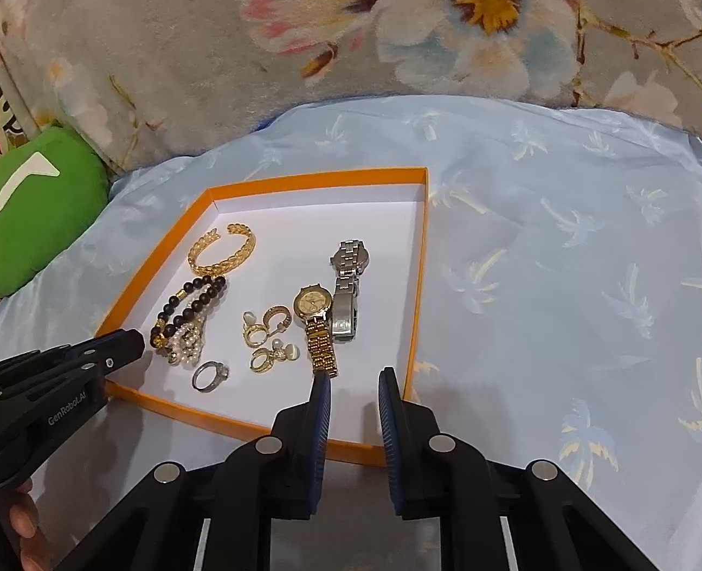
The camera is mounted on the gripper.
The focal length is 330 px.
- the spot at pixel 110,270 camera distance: 0.29 metres
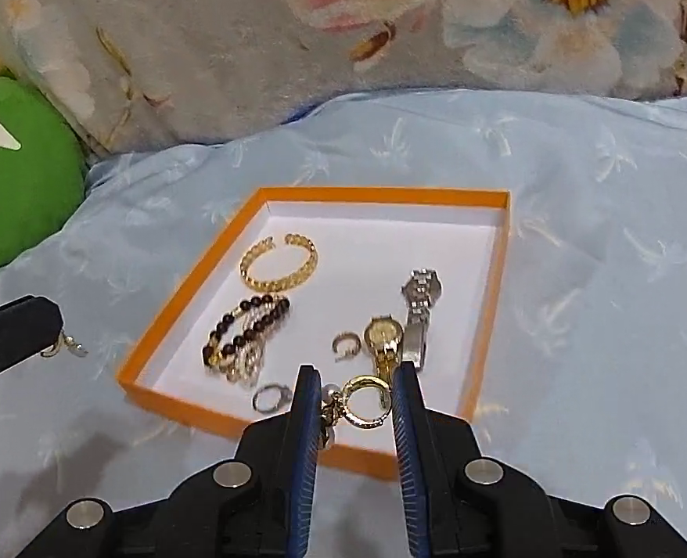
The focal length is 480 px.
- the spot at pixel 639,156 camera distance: 0.32 metres
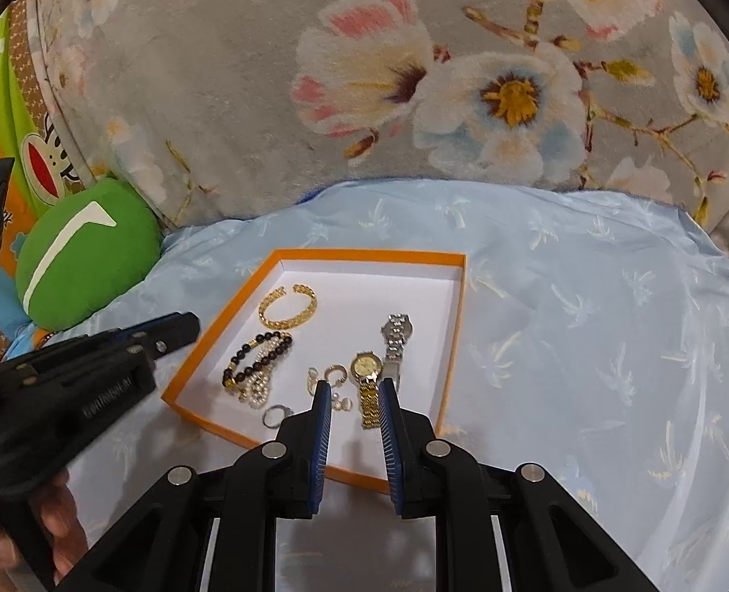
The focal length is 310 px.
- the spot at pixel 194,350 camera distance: 0.24 metres
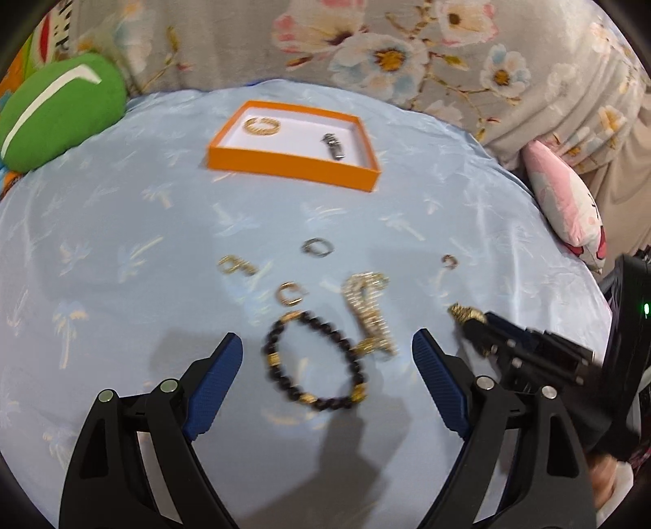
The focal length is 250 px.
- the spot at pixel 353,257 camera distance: 0.22 metres
